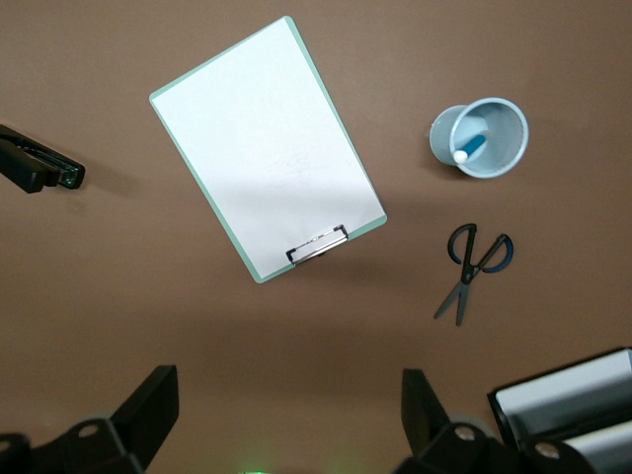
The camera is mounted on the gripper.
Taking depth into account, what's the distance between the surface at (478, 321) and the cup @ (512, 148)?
27.9 cm
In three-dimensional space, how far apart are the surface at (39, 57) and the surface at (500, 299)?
74.7 cm
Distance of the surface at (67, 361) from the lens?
63.3 cm
